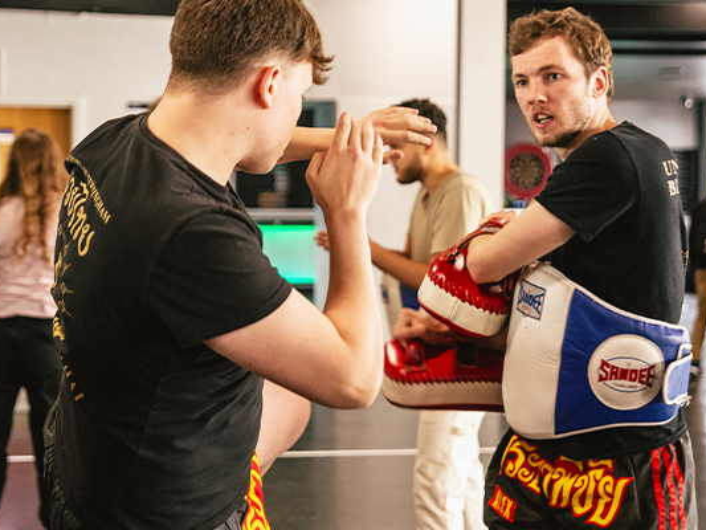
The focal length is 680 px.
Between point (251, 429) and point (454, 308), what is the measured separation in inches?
24.2

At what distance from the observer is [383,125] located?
1.36 m

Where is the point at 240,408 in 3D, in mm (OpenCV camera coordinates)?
(-158, 202, 960)

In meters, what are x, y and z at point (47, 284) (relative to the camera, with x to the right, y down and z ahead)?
(-1.26, 0.08, 2.83)

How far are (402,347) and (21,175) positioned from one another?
75.1 inches

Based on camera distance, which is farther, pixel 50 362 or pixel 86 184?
pixel 50 362

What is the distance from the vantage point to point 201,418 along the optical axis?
905 millimetres

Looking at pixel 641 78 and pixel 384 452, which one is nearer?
pixel 384 452

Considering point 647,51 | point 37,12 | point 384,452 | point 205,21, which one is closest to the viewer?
point 205,21

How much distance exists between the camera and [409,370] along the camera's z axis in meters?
1.65

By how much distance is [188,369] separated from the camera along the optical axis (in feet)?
2.89

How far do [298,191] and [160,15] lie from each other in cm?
171

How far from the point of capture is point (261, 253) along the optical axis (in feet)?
2.78

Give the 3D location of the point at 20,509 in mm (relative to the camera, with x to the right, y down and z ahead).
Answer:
(-1516, 1115, 3123)

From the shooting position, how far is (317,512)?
10.3ft

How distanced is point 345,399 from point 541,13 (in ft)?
3.64

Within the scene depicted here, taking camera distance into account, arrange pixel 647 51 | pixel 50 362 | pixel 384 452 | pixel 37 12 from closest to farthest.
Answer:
pixel 50 362
pixel 384 452
pixel 37 12
pixel 647 51

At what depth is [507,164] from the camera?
7.80 meters

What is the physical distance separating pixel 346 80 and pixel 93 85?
6.23 feet

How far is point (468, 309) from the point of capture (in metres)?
1.46

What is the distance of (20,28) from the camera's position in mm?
5004

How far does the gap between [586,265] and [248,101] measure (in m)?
0.78

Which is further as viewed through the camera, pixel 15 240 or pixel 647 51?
pixel 647 51
